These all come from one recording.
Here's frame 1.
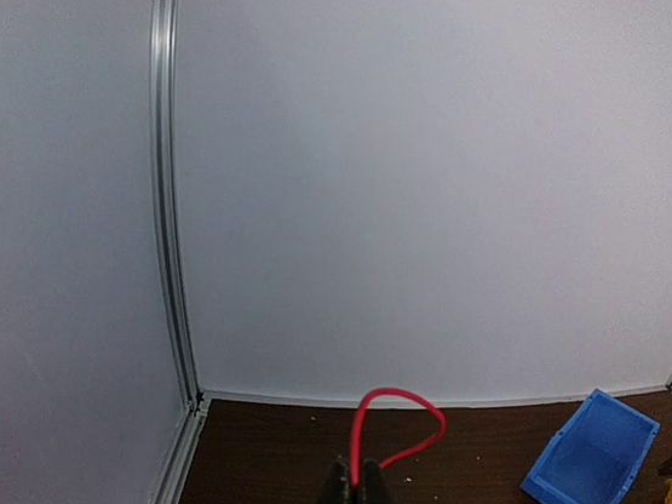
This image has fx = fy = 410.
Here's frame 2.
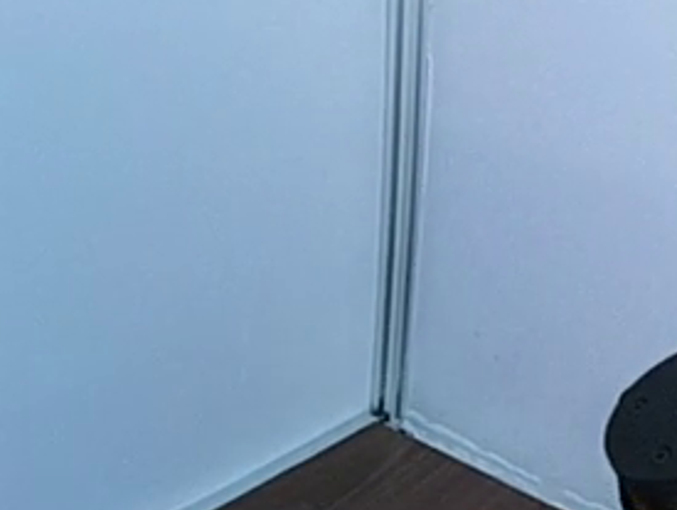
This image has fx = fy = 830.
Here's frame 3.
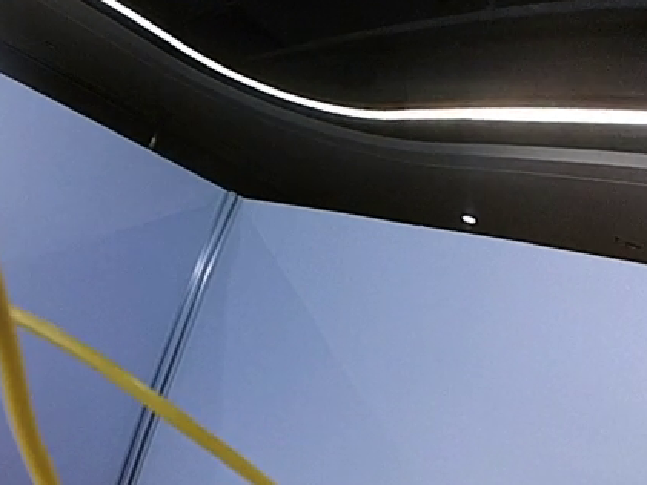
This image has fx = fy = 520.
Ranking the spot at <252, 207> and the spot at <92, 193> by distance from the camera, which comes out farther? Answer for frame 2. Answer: The farther one is the spot at <252, 207>.
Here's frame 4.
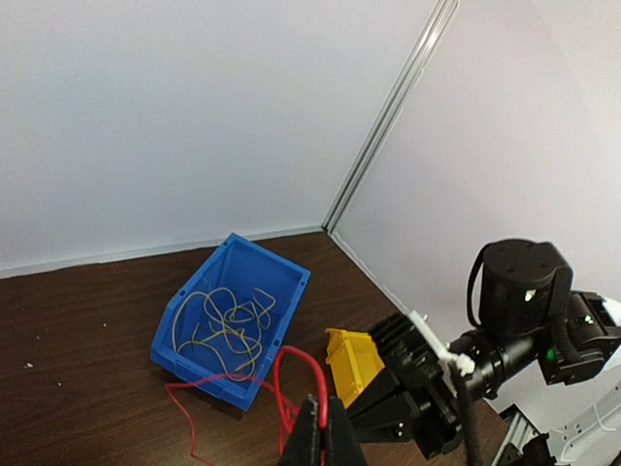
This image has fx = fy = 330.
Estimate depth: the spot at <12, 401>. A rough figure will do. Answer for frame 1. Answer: It's roughly 268mm from the lens.
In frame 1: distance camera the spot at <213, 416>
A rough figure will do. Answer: Maybe 696mm.
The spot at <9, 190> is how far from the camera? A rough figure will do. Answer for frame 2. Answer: The depth is 555mm.
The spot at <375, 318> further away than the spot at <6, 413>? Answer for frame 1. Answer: Yes.
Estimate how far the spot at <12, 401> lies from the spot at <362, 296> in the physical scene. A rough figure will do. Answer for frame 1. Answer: Just about 545mm.
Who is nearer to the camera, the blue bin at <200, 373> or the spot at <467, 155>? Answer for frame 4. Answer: The blue bin at <200, 373>, I think.
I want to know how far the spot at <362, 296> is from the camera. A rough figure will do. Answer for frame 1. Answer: I'd say 694mm.
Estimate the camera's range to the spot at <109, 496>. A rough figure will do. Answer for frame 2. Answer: I'd say 687mm.
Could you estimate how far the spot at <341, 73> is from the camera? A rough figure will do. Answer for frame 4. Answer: The camera is 618mm from the spot at <341, 73>.
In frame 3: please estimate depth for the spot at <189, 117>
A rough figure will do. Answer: Roughly 4009mm from the viewpoint.
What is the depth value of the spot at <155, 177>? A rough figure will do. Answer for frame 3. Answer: Depth: 936mm.
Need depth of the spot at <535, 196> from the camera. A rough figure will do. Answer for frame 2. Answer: Roughly 779mm from the viewpoint.
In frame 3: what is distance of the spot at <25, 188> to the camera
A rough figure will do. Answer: Estimated at 776mm.
